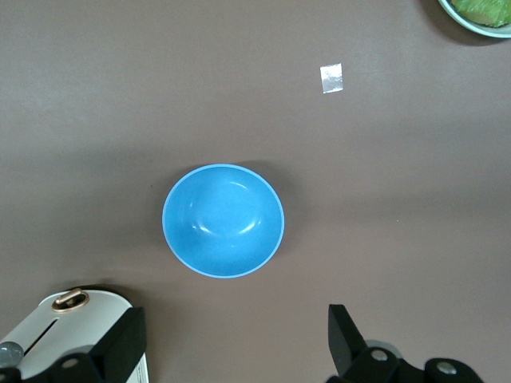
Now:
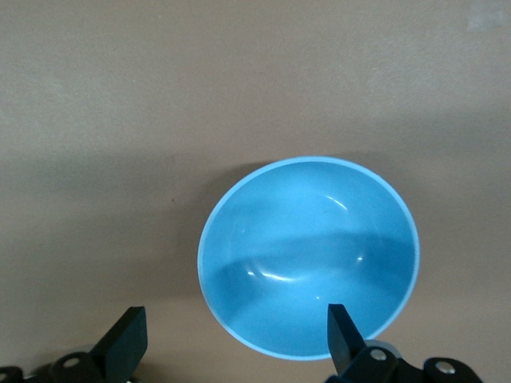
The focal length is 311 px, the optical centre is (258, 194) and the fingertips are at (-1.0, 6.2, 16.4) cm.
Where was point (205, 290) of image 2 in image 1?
[168, 239]
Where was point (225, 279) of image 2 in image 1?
[180, 232]
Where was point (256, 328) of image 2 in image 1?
[197, 259]
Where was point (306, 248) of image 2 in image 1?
[228, 215]
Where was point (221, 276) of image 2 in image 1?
[177, 230]
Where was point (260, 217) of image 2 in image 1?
[201, 196]
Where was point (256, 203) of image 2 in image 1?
[197, 187]
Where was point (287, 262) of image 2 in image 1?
[216, 223]
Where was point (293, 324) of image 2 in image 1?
[220, 259]
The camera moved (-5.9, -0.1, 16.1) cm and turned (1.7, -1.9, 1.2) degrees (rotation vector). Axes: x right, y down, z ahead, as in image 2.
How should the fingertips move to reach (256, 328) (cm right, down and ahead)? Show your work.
In image 1: (197, 259)
Lens distortion: small
Without the rotation = (197, 259) rotated by (-1.7, 1.9, -1.2) degrees = (209, 269)
Shift in y = 269 - 328 = -59 px
Pixels from centre = 269 - 194 = 75 px
Depth = (focal length × move down - pixels from centre × move ahead) / shift = (311 × (-0.1) - 75 × 16.1) / (-59) = (-31.1 - 1207.5) / (-59) = -1238.6 / (-59) = 21.0 cm
Right of the camera = (x - centre x) × depth / focal length = (256 - 258) × 21.0 / 311 = -0.1 cm
Down from the camera = (y - centre y) × depth / focal length = (328 - 194) × 21.0 / 311 = 9.0 cm
Offset = (right, down, depth) - fingertips = (-0.1, 9.0, 21.0) - (-1.0, 6.2, 16.4) = (0.9, 2.8, 4.6) cm
Between the fingers? no
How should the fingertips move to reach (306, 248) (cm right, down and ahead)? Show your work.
In image 1: (228, 215)
Lens distortion: small
Without the rotation = (228, 215) rotated by (-1.7, 1.9, -1.2) degrees = (239, 225)
Shift in x = 239 - 306 = -67 px
Pixels from centre = 239 - 258 = -19 px
Depth = (focal length × move right - pixels from centre × move ahead) / shift = (311 × (-5.9) - (-19) × 16.1) / (-67) = (-1834.9 - (-305.9)) / (-67) = -1529 / (-67) = 22.8 cm
Right of the camera = (x - centre x) × depth / focal length = (306 - 258) × 22.8 / 311 = 3.5 cm
Down from the camera = (y - centre y) × depth / focal length = (248 - 194) × 22.8 / 311 = 4.0 cm
Offset = (right, down, depth) - fingertips = (3.5, 4.0, 22.8) - (-1.0, 6.2, 16.4) = (4.5, -2.2, 6.4) cm
Between the fingers? no
